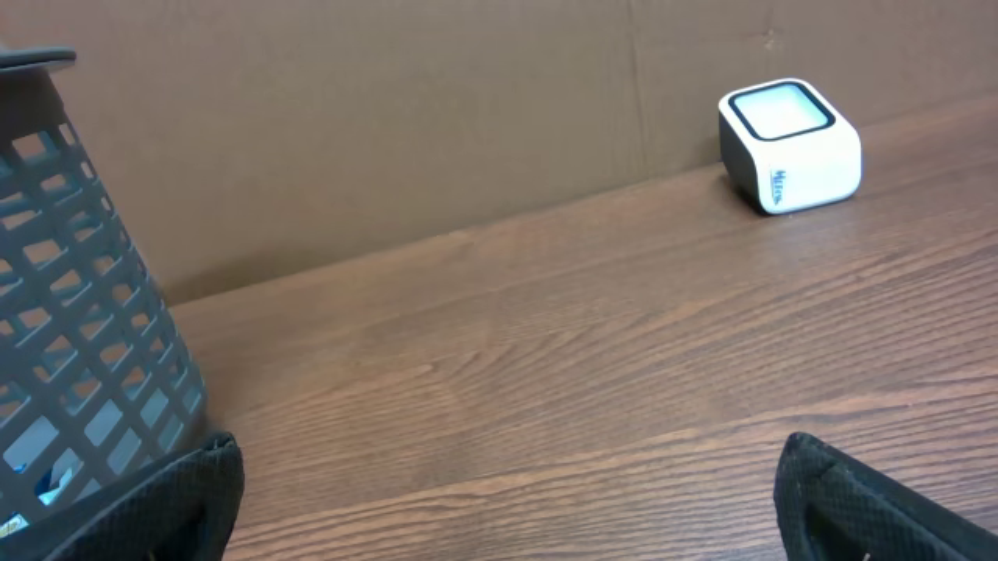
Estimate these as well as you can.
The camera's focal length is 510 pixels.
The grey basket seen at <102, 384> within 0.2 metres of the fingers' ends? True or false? false
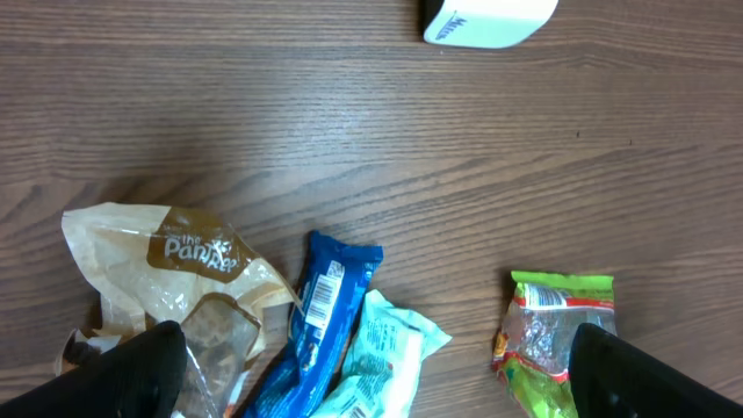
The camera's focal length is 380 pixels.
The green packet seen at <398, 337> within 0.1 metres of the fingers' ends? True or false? false
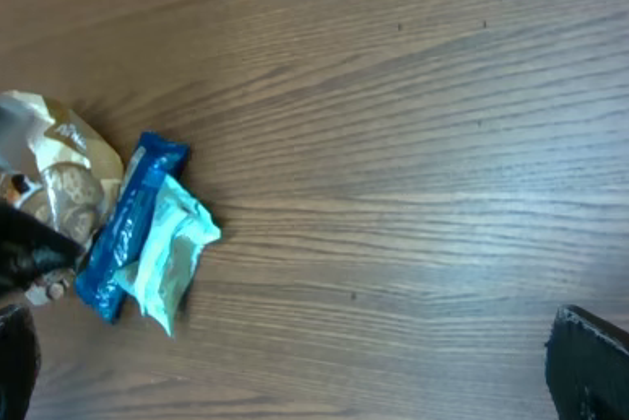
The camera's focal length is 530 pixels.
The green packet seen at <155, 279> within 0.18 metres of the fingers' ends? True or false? false
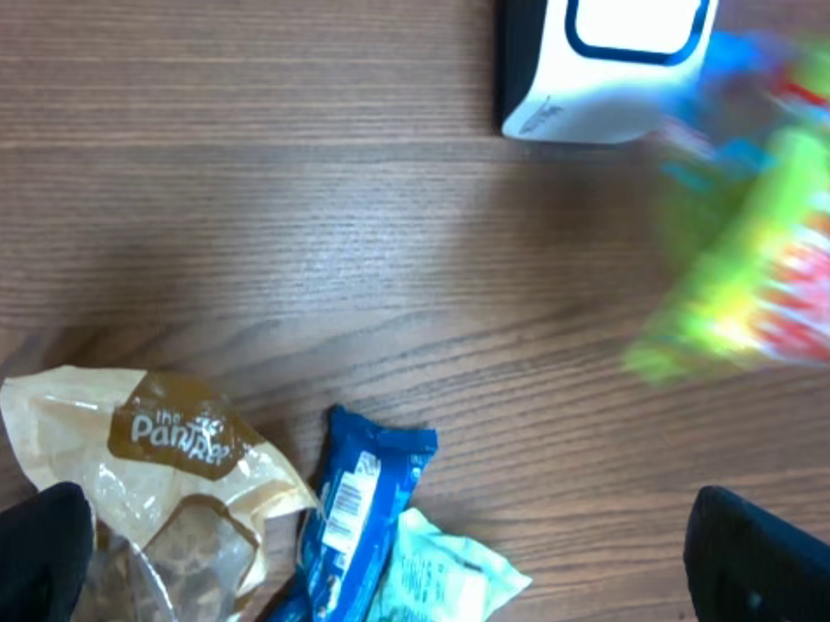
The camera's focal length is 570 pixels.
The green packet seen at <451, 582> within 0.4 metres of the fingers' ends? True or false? true
